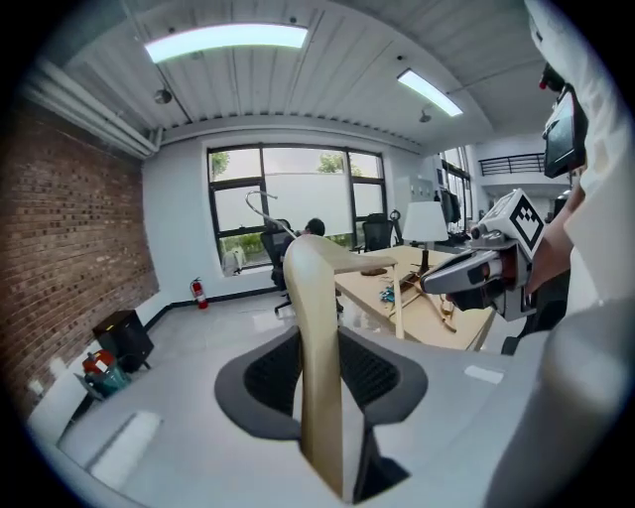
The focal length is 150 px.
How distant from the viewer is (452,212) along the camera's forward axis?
3.053 m

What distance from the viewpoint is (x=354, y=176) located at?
9.526 feet

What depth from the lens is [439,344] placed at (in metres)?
0.267

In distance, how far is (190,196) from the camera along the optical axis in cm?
181.0

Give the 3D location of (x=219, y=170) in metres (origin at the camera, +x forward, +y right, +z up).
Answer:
(2.080, -1.629, 1.387)

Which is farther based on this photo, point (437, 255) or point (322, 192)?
point (322, 192)

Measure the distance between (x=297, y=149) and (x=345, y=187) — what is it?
3.945 ft

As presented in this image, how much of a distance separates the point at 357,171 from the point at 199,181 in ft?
9.688

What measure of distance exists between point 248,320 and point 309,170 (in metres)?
2.661

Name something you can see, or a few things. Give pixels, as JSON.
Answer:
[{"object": "pale wooden clothes hanger", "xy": [313, 297]}]

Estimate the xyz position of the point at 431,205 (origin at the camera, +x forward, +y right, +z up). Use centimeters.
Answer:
(53.1, 48.9, 19.8)

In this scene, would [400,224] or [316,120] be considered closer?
[316,120]

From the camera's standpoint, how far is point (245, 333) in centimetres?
138.9

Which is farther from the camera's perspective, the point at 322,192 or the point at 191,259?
the point at 322,192

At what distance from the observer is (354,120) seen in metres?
2.172

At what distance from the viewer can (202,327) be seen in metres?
1.446

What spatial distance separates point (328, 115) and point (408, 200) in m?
2.138

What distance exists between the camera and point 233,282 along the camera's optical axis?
2.199m
